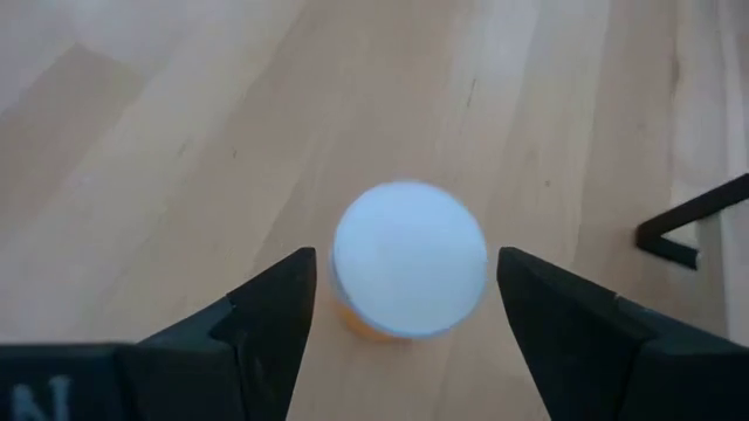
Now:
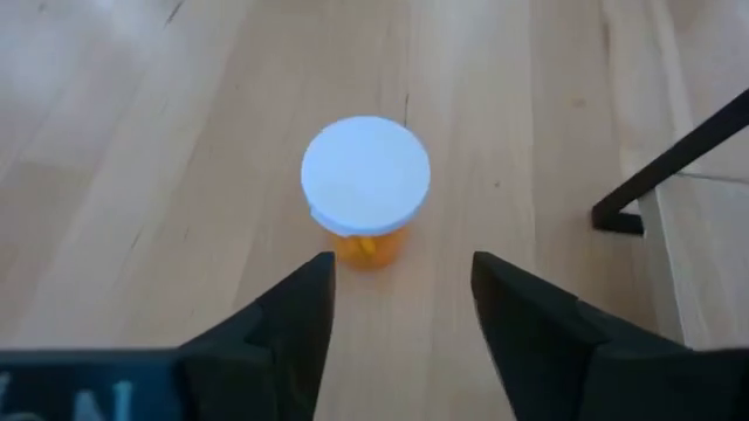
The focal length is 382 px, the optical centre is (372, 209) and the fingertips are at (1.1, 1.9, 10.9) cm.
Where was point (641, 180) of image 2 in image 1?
[684, 212]
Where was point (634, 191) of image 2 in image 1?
[676, 221]
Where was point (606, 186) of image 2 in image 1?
[651, 210]
